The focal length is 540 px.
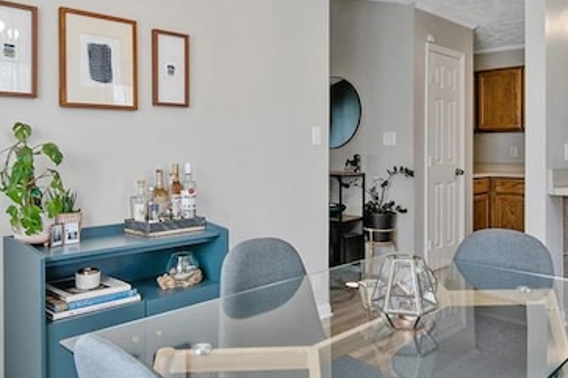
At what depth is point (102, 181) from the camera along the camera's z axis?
251cm

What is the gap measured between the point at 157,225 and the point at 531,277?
1.60m

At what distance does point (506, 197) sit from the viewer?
5.93 metres

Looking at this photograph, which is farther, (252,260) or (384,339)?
(252,260)

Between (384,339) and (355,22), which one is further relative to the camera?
(355,22)

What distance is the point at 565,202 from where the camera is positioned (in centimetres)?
344

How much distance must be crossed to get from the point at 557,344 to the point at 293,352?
0.76 m

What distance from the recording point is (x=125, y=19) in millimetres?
2568

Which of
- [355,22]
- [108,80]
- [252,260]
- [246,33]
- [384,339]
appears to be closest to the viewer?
[384,339]

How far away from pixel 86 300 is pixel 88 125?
81cm

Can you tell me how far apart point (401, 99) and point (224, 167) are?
230 cm

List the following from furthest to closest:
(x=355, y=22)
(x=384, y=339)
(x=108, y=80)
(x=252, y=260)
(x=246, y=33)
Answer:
(x=355, y=22), (x=246, y=33), (x=108, y=80), (x=252, y=260), (x=384, y=339)

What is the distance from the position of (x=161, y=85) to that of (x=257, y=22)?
0.79m

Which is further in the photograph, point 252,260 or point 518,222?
point 518,222

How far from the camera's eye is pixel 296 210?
3.47 meters

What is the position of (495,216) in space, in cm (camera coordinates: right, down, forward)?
(238, 31, 601)

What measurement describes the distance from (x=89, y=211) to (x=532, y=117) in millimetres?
2612

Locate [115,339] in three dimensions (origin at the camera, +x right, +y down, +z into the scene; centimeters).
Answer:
(-46, 41, 147)

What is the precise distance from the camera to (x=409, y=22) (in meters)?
4.69

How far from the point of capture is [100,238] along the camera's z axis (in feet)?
7.98

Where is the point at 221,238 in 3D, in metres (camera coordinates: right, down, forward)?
(-0.30, 0.23, 2.57)

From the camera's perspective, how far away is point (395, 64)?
4.80m

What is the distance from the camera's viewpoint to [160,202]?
2558 mm
